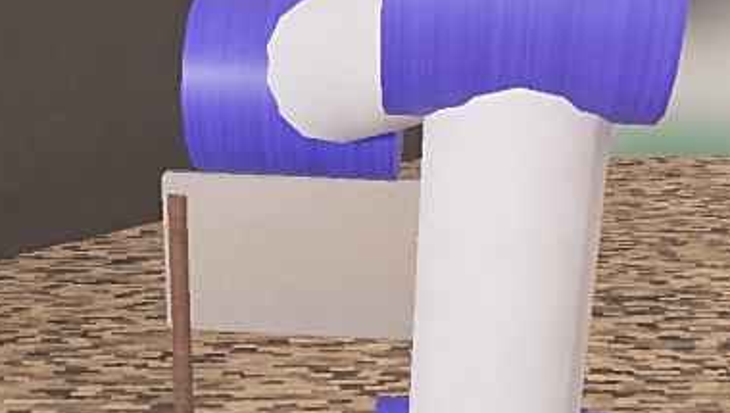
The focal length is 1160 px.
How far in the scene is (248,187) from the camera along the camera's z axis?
1590mm

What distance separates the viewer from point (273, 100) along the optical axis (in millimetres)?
544

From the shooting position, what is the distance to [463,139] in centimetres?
43.1

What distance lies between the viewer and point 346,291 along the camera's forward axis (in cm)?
163.2

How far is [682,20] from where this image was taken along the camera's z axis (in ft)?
1.297

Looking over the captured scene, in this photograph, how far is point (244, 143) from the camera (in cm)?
55.6
